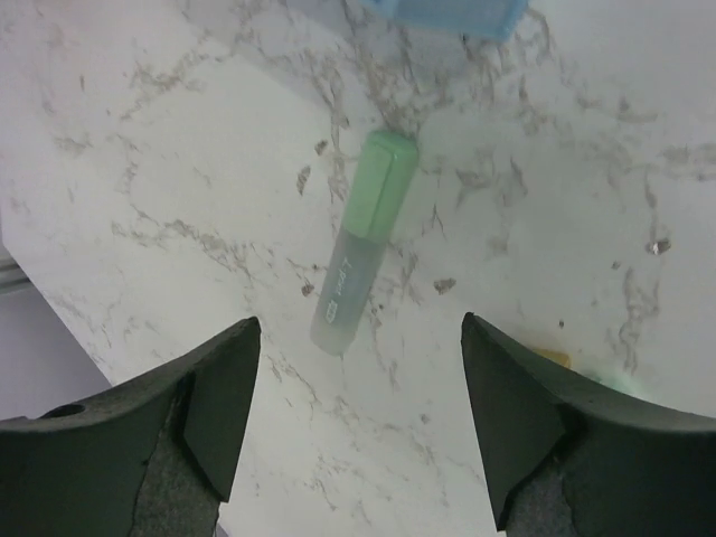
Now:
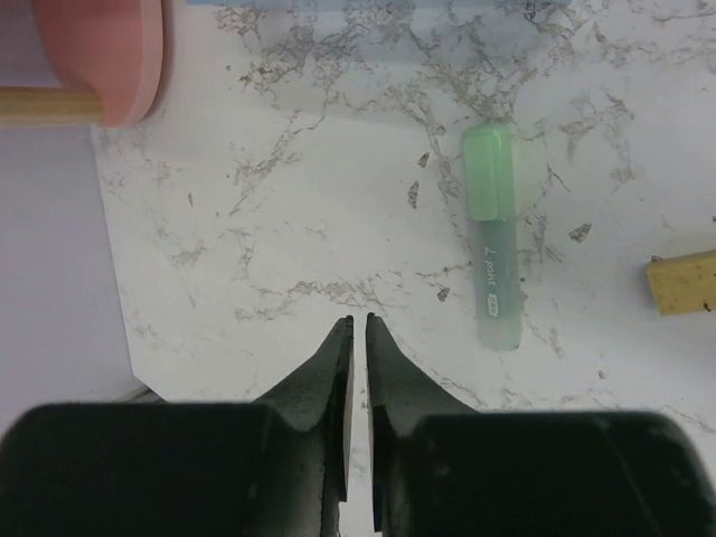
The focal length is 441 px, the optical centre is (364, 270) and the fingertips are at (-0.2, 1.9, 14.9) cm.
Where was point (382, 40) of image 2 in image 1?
out of view
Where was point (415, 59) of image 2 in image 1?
[339, 30]
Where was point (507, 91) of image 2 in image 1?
[419, 109]
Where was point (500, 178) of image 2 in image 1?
[384, 199]
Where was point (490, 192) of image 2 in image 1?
[368, 210]
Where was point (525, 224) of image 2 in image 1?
[397, 255]
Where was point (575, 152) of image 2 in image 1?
[463, 204]
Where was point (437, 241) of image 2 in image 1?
[314, 236]
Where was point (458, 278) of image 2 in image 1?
[323, 279]
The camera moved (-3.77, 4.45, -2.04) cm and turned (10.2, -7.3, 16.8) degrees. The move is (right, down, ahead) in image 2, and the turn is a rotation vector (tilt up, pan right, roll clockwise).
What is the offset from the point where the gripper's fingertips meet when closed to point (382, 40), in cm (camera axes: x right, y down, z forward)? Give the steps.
Same point in image 1: out of view, so can't triangulate
Depth ≈ 23.8 cm
Right of the camera = (x - centre x) × depth / focal length = (382 - 364) × 23.8 / 441 = 1.0 cm
Down from the camera = (y - centre y) × depth / focal length = (40 - 270) × 23.8 / 441 = -12.4 cm
Offset = (right, down, depth) - fingertips = (1.0, -12.4, 23.8) - (-0.2, 1.9, 14.9) = (1.2, -14.3, 8.9) cm
Would closing now pinch that exact spot? no
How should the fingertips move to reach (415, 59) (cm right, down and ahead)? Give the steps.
Same point in image 1: (339, 30)
Lens distortion: small
Without the rotation = (339, 30) rotated by (-10.2, 7.3, -16.8) degrees = (342, 132)
Disparity in x = 342 - 415 = -73 px
Pixels from centre = 342 - 364 = -22 px
Depth = (focal length × move right - pixels from centre × move ahead) / disparity = (441 × (-3.77) - (-22) × (-2.04)) / (-73) = (-1662.57 - 44.88) / (-73) = -1707.45 / (-73) = 23.4 cm
Right of the camera = (x - centre x) × depth / focal length = (415 - 364) × 23.4 / 441 = 2.7 cm
Down from the camera = (y - centre y) × depth / focal length = (59 - 270) × 23.4 / 441 = -11.2 cm
Offset = (right, down, depth) - fingertips = (2.7, -11.2, 23.4) - (-0.2, 1.9, 14.9) = (2.9, -13.1, 8.5) cm
Would closing now pinch that exact spot? no
